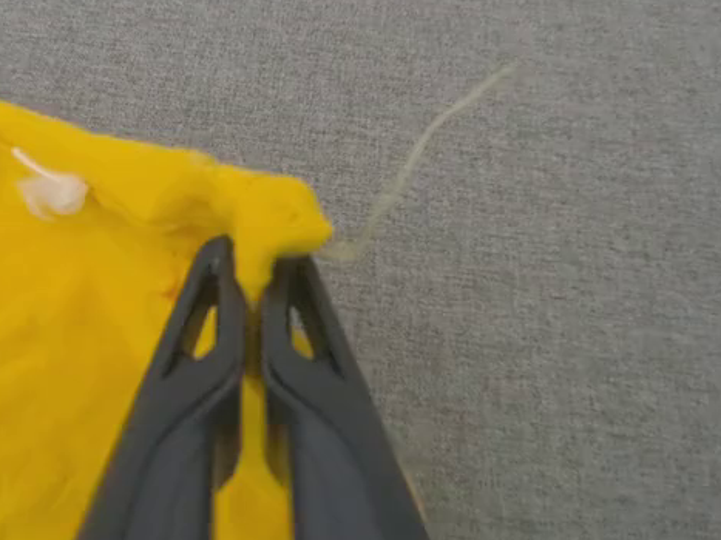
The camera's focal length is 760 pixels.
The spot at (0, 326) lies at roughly 6.6in from the camera.
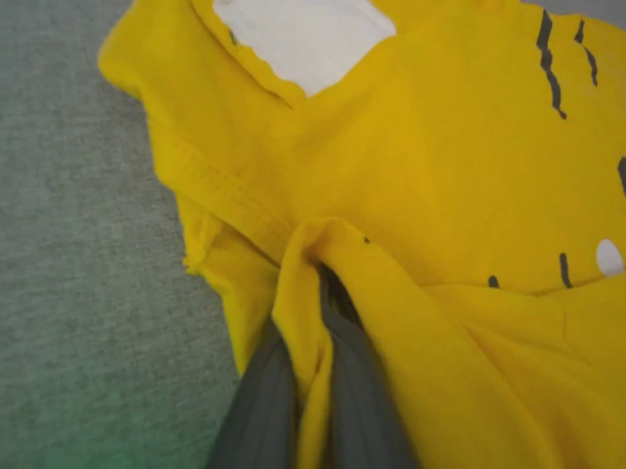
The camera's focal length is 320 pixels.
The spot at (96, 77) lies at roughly 4.1in from the camera.
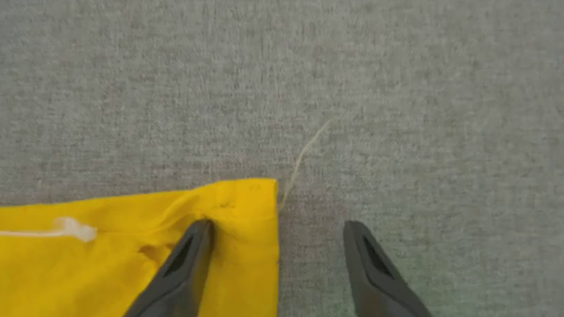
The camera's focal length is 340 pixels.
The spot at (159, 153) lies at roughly 4.5in from the camera.
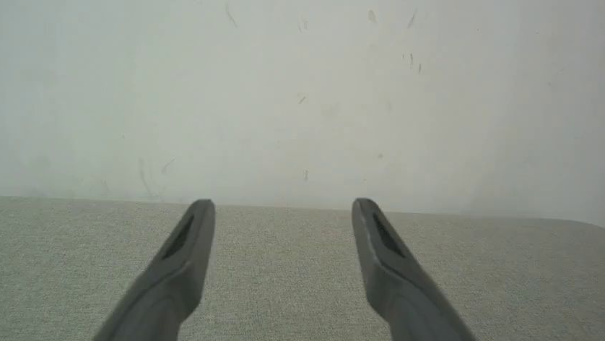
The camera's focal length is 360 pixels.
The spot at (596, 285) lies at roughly 14.8in from the camera.
